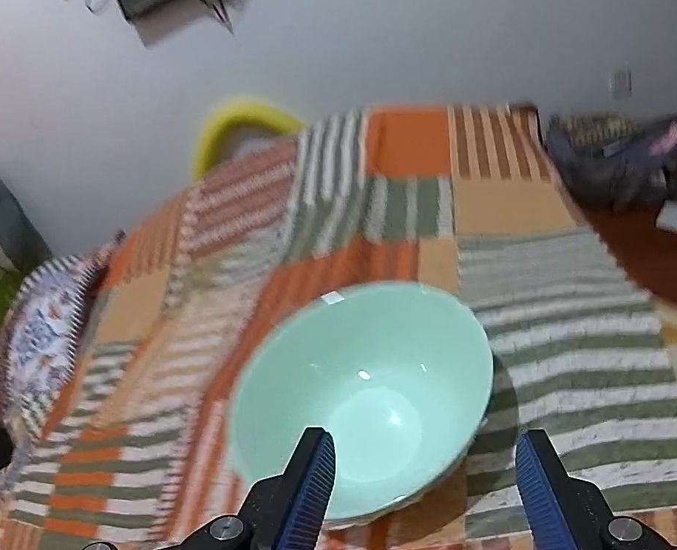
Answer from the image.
Between pixel (643, 189) and the bowl at (376, 381), which is further from where the shot was taken?
=> pixel (643, 189)
Between pixel (475, 363) and pixel (295, 282), which is further from where the shot was taken?
=> pixel (295, 282)
Between pixel (383, 12) and pixel (157, 452), which is further from where the shot was taken?
=> pixel (383, 12)
Between pixel (238, 361) and pixel (301, 406), which is further from where the shot was taken?
=> pixel (238, 361)
Tell me how far it is between the bowl at (376, 381) and pixel (643, 189).
=> 120.0 cm
Taking depth into account, what's the distance between pixel (475, 363) and pixel (295, 282)?
=> 25.0 cm
